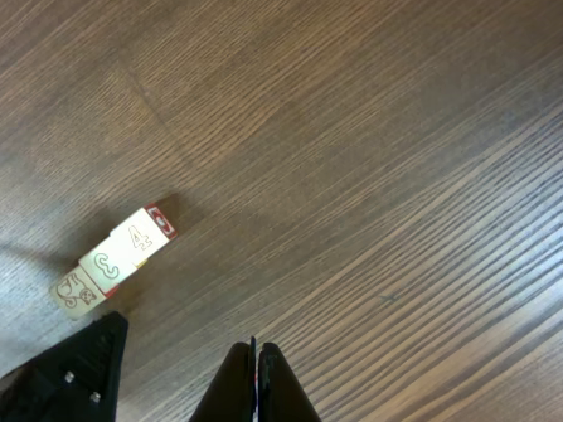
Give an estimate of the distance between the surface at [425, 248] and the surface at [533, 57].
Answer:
Approximately 15.5 cm
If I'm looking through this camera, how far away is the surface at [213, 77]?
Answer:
Approximately 29.0 cm
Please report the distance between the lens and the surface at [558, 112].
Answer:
Approximately 30.3 cm
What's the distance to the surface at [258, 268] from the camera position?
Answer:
Approximately 30.6 cm
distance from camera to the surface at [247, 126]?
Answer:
Approximately 29.5 cm
